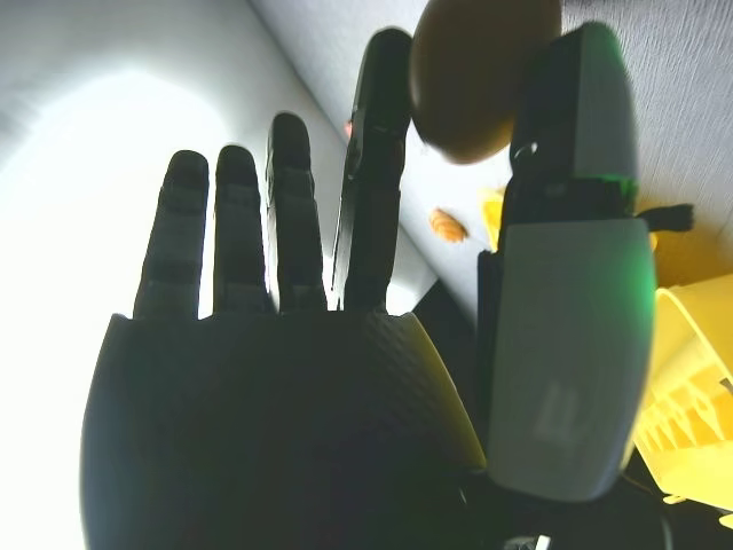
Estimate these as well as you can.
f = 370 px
excess range of the point at (10, 509) relative to the point at (446, 224): 0.054 m
distance camera to the point at (176, 53): 0.278 m
sensor-to-point at (198, 46) distance: 0.282 m
the point at (53, 314) depth (from camera): 0.318 m
